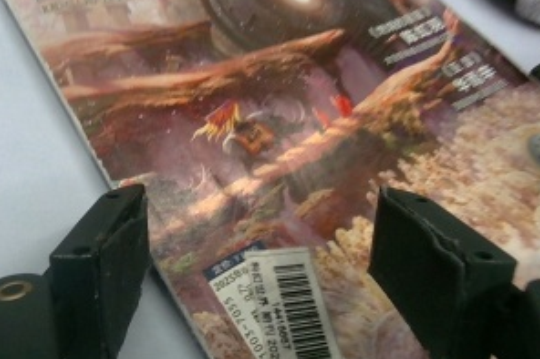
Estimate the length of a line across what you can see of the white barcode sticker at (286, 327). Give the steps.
Actual size ≈ 1.8 cm
Opposite edges: (262, 333), (327, 319)
Apparent size = √((327 − 262)² + (333 − 319)²) = 66 px
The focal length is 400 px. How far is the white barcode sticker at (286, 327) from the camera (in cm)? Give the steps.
Distance = focal length × actual size ÷ apparent size = 400 × 1.8 ÷ 66 = 10.9 cm
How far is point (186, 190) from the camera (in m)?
0.12
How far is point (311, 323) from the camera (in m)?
0.10
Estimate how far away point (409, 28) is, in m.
0.19
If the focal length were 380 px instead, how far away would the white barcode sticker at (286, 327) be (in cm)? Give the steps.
Distance = focal length × actual size ÷ apparent size = 380 × 1.8 ÷ 66 = 10.4 cm
